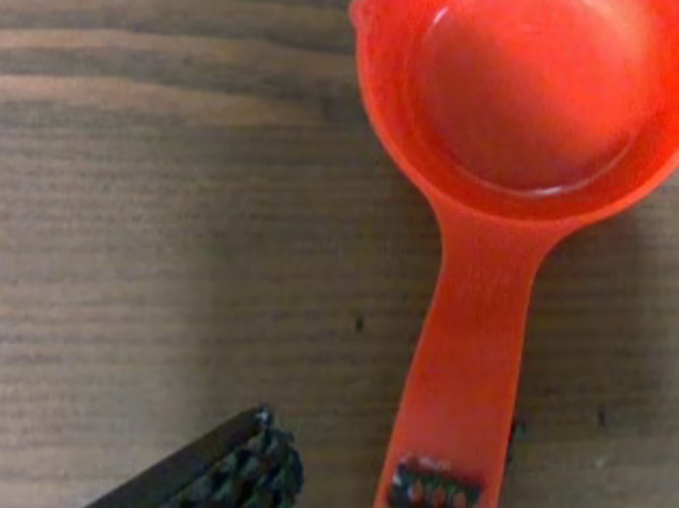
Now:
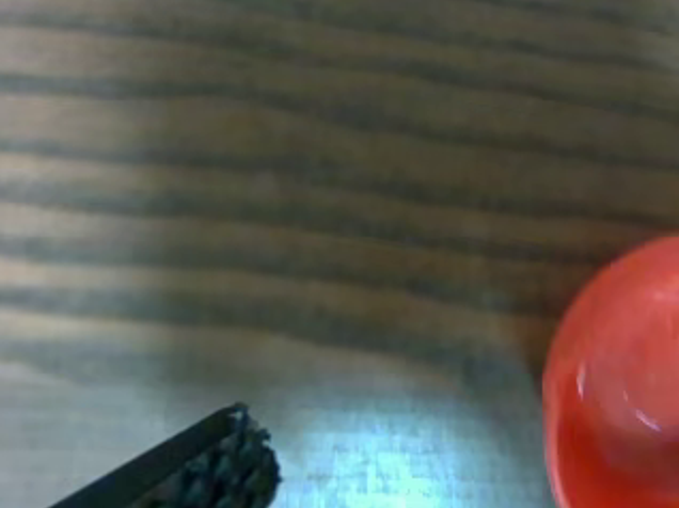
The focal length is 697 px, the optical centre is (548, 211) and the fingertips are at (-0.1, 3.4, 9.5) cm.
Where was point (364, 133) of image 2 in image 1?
out of view
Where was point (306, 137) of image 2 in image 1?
out of view
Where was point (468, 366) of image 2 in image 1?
[326, 103]
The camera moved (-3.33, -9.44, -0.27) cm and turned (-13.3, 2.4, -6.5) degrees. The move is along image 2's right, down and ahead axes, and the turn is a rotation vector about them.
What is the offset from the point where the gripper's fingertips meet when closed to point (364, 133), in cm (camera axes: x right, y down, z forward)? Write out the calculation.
In image 1: out of view, so can't triangulate
Depth by eye ≈ 13.7 cm
Right of the camera = (x − centre x) × depth / focal length = (364 − 548) × 13.7 / 697 = -3.6 cm
Down from the camera = (y − centre y) × depth / focal length = (133 − 211) × 13.7 / 697 = -1.5 cm
Offset = (right, down, depth) − fingertips = (-3.6, -1.5, 13.7) − (-0.1, 3.4, 9.5) = (-3.5, -4.9, 4.2) cm
If I closed now, would that point be between the fingertips? no
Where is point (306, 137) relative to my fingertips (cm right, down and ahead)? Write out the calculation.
In image 1: out of view, so can't triangulate
Depth by eye ≈ 13.5 cm
Right of the camera = (x − centre x) × depth / focal length = (306 − 548) × 13.5 / 697 = -4.7 cm
Down from the camera = (y − centre y) × depth / focal length = (137 − 211) × 13.5 / 697 = -1.4 cm
Offset = (right, down, depth) − fingertips = (-4.7, -1.4, 13.5) − (-0.1, 3.4, 9.5) = (-4.6, -4.8, 4.0) cm
If I closed now, would that point be between the fingertips? no
